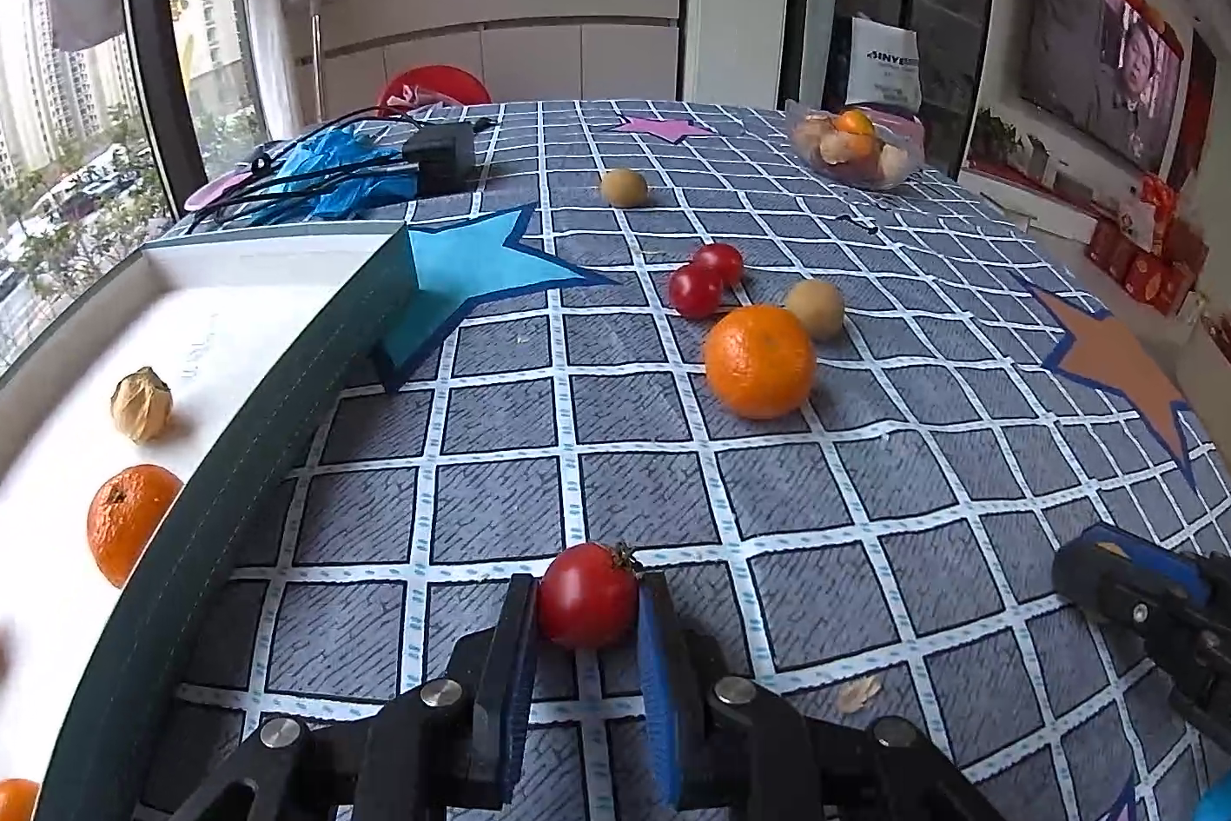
Which side of centre would the white tray near <252, 324> appear on in a copy of this photo wrongly mirrored left-to-right once, left or right?
Right
Which of the blue star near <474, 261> or the red cherry tomato near <590, 583> would a wiper moving upward from the image's bottom border reach sooner?
The red cherry tomato
Which direction should the blue star be pushed, away from the camera or toward the camera, so it ends up the same distance from the lens as the red cherry tomato near <590, 583>?
Toward the camera
